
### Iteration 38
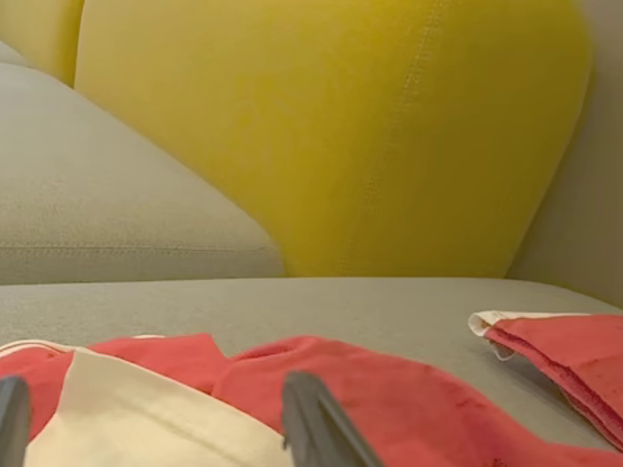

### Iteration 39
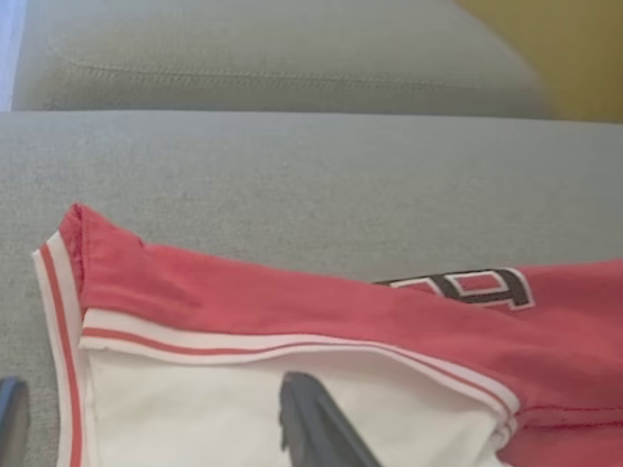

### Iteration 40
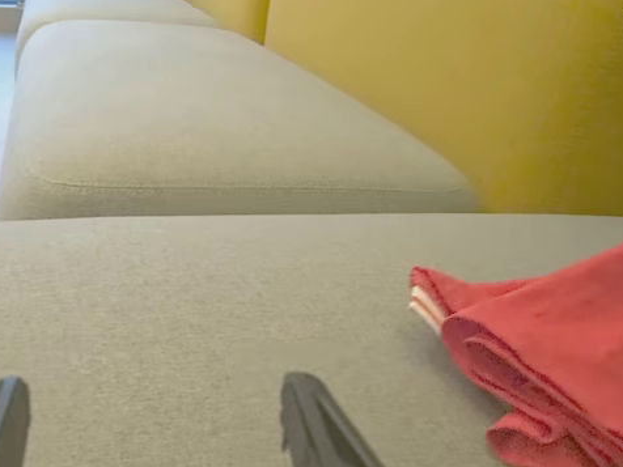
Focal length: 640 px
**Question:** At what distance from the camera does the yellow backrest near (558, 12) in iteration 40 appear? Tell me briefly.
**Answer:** Approximately 810 mm.

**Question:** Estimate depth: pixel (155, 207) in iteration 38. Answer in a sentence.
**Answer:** I'd estimate 714 mm.

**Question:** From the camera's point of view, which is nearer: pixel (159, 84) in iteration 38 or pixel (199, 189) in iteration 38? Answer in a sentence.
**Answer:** Pixel (199, 189) in iteration 38 is closest.

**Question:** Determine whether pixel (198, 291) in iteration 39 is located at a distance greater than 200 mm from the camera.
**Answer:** yep

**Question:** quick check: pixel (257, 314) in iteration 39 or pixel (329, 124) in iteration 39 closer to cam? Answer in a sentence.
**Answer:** I'd say pixel (257, 314) in iteration 39.

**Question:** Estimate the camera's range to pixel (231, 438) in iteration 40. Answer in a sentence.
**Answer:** It's roughly 265 mm from the lens.

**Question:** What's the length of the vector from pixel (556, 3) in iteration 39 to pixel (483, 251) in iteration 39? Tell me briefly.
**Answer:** 586 mm or so.

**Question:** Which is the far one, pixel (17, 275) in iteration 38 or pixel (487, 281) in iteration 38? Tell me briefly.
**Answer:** Farther: pixel (487, 281) in iteration 38

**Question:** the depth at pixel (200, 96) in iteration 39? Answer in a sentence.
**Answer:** It's 626 mm away.

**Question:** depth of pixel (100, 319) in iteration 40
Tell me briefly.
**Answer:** Roughly 328 mm.

